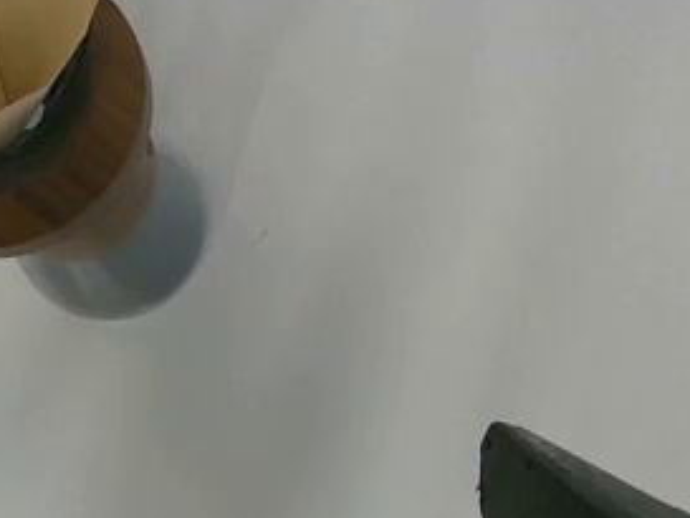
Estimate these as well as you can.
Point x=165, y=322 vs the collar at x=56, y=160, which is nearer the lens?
the collar at x=56, y=160
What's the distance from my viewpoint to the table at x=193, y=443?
41.8 centimetres
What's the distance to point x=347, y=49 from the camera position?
46.1 centimetres
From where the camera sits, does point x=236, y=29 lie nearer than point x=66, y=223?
no
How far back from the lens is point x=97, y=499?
41.3 centimetres
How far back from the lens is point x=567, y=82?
45.3 centimetres
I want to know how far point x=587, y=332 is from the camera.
42.6 centimetres
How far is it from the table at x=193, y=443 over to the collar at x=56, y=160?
16.3 centimetres
